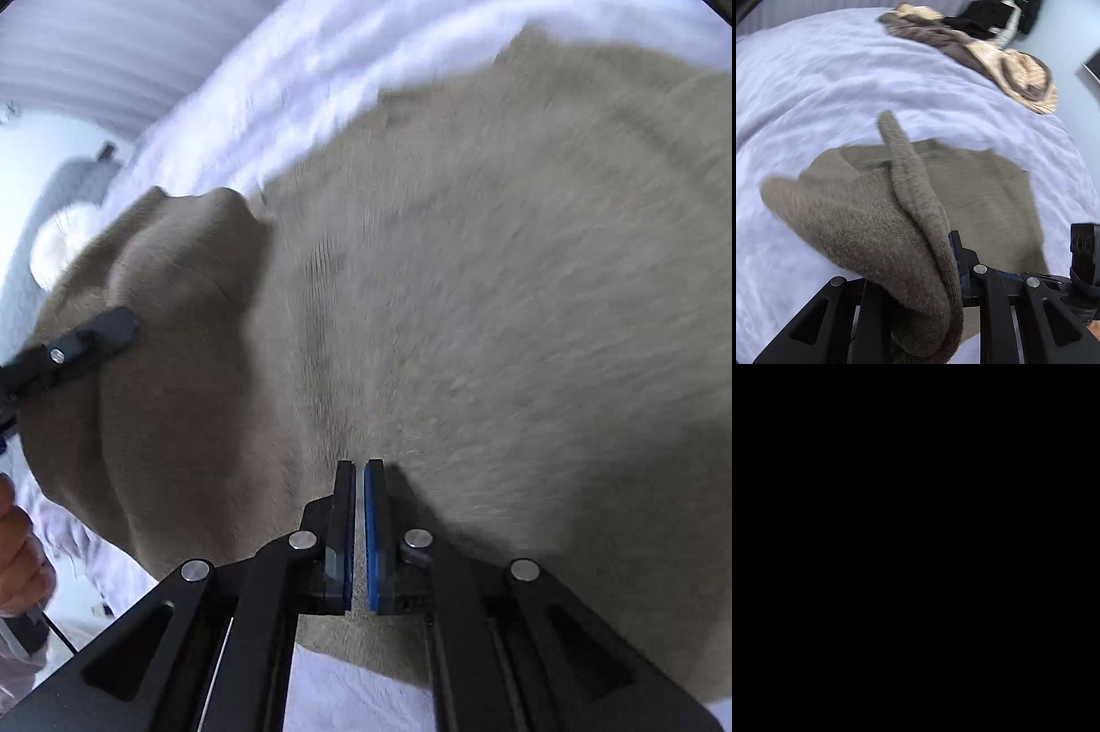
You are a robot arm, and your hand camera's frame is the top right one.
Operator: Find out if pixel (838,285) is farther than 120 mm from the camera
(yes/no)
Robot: no
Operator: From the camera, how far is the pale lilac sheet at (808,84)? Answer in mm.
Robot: around 265 mm
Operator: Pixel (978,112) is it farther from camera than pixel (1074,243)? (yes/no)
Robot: yes
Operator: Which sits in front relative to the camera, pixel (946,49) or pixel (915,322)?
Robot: pixel (915,322)
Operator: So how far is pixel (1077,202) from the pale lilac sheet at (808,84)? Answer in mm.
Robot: around 726 mm
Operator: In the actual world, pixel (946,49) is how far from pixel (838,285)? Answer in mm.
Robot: around 600 mm
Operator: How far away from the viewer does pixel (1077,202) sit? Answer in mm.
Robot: around 328 mm
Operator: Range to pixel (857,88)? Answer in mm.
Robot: around 271 mm
